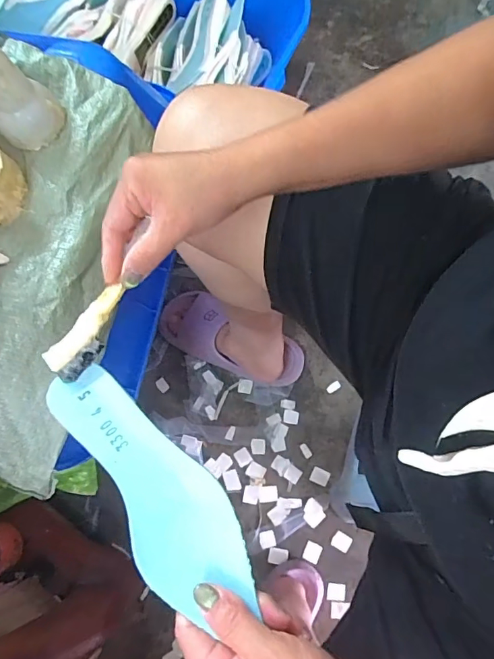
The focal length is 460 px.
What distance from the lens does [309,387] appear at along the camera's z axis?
2.732 ft

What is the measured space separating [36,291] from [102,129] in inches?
7.70

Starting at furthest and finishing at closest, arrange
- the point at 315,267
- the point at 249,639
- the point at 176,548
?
the point at 315,267, the point at 176,548, the point at 249,639

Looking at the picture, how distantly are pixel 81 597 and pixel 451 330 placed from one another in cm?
60.0

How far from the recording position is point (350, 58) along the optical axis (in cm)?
102.4

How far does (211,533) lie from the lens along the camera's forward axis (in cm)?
30.8

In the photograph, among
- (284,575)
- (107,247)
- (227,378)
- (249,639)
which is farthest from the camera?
(227,378)

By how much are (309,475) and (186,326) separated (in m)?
0.343

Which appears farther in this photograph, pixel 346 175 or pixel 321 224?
pixel 321 224

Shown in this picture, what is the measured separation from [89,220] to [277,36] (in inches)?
25.73

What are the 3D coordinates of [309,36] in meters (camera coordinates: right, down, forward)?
(0.138, -0.641, 1.034)

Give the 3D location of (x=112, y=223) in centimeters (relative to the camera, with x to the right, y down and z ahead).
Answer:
(-9.8, -7.6, 33.3)

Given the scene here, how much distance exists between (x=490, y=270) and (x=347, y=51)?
92.2 cm

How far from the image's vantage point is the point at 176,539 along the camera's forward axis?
0.304m

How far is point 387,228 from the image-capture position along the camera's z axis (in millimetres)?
406

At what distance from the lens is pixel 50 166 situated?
0.498 m

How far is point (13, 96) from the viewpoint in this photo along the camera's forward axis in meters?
0.464

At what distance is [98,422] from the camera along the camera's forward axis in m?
0.342

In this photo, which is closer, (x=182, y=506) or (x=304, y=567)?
(x=182, y=506)

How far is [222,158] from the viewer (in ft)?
1.059

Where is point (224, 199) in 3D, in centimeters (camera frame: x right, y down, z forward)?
(-1.6, -9.0, 32.3)

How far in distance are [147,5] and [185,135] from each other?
1.923 feet

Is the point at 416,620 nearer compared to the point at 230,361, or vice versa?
the point at 416,620
